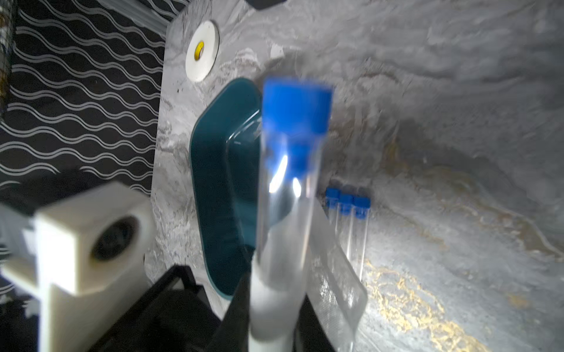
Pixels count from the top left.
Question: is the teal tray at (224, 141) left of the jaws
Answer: Yes.

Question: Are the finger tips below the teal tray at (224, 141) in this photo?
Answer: Yes.

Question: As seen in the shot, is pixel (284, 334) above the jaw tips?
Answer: No.

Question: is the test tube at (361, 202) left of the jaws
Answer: No.

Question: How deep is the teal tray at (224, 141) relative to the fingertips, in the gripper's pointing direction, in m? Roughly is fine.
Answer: 0.28 meters.

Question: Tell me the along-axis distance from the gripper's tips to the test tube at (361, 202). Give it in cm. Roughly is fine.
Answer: 10 centimeters.

